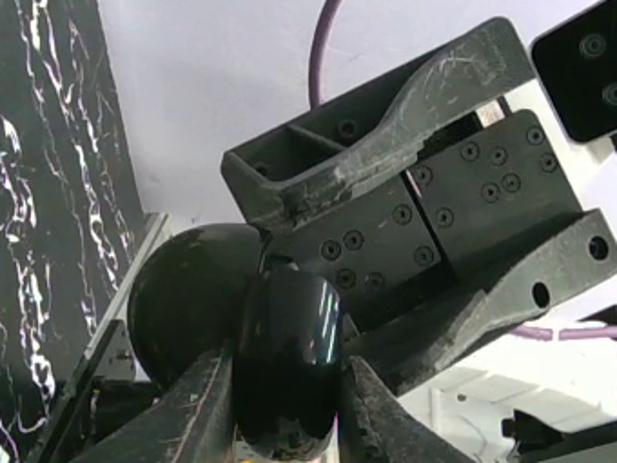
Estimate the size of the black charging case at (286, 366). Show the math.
Actual span ≈ 3.9 cm
Opposite edges: (278, 460), (296, 269)
Span in pixels = sqrt((296 - 278)^2 + (460 - 269)^2) = 192 px
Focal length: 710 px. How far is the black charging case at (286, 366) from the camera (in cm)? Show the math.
Depth = focal length * actual span / span in pixels = 710 * 3.9 / 192 = 14.4 cm
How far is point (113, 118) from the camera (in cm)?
67.8
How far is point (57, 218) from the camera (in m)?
0.546
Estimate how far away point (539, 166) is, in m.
0.230
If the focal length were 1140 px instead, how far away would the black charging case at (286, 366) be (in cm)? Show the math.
Depth = focal length * actual span / span in pixels = 1140 * 3.9 / 192 = 23.2 cm
